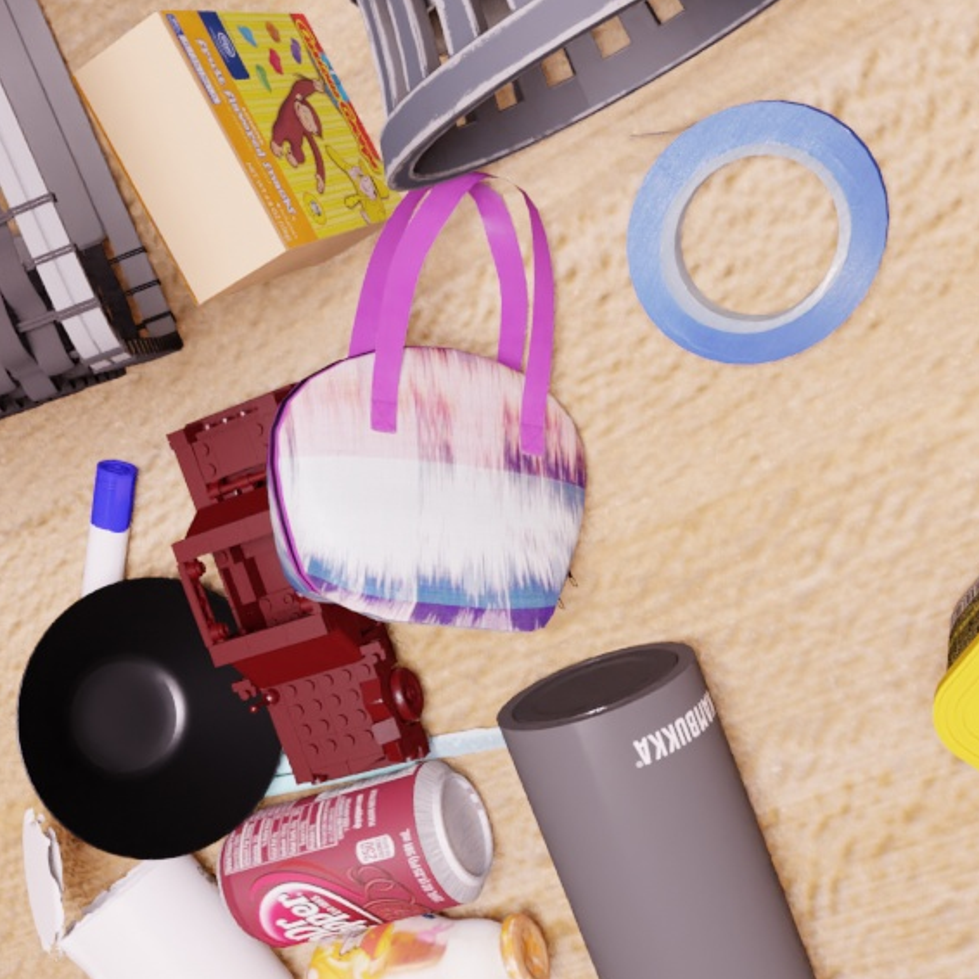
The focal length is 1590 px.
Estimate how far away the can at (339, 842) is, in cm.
70.5
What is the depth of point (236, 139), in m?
0.57
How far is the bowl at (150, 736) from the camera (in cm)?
71.9
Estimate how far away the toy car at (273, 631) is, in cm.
67.3
